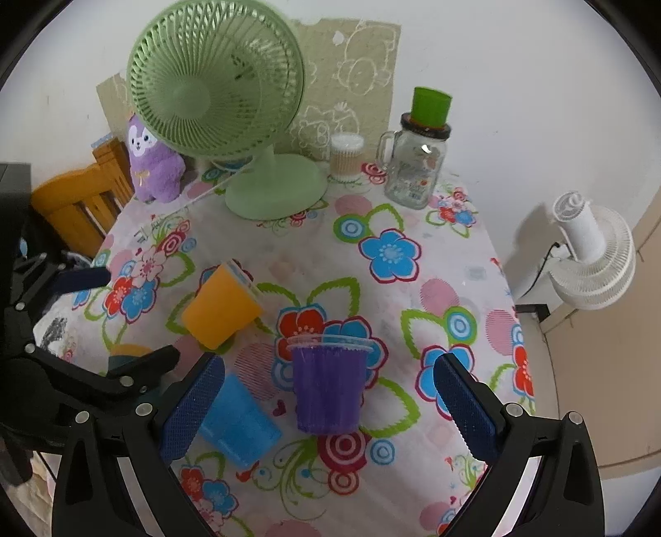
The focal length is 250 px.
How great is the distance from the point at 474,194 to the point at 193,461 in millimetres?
709

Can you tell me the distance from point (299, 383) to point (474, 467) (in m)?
0.211

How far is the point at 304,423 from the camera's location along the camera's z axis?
18.3 cm

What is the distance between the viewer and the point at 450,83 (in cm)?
30.6

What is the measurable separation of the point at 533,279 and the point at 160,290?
81.6 centimetres

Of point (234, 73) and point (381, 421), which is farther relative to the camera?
point (381, 421)

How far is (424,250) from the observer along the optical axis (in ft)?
1.106

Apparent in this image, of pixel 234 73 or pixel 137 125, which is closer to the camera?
pixel 234 73

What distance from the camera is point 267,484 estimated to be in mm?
183

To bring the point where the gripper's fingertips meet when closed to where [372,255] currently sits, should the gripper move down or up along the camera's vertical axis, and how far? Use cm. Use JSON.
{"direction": "up", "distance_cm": 7.1}

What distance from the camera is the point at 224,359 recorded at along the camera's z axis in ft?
0.834

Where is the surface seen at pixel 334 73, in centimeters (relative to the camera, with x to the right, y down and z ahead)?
(0.9, -34.7, 31.6)

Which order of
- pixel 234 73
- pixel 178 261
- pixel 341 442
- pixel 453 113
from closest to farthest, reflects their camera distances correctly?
pixel 234 73
pixel 341 442
pixel 178 261
pixel 453 113

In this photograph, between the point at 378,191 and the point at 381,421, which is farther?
the point at 378,191

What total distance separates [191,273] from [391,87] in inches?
17.28

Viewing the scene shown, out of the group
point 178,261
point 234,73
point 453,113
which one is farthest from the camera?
point 453,113

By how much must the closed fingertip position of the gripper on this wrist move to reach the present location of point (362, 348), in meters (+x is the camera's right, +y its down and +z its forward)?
(0.026, 0.018, 0.074)

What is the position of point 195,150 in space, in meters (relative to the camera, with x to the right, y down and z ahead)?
(-0.160, -0.159, 0.245)

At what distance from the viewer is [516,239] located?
0.619 m

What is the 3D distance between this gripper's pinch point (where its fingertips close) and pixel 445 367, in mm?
59

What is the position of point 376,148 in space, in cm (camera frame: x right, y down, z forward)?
(9.1, -25.7, 43.5)

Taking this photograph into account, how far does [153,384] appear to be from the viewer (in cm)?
10.8

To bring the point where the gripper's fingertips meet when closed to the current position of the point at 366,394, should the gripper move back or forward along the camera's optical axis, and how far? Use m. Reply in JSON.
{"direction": "forward", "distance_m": 0.107}

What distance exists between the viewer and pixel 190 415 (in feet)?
0.246

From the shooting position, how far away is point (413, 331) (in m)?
0.272

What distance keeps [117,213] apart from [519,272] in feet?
4.409

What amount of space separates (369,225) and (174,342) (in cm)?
30.8
